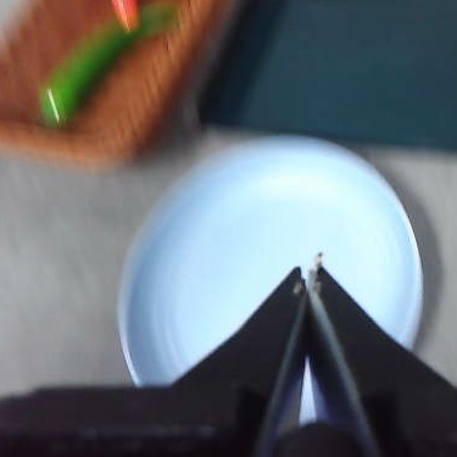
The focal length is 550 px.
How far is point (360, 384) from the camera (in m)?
0.08
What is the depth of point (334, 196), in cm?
38.2
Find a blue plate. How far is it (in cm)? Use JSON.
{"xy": [227, 238], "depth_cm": 39.8}
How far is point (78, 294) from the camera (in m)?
0.41
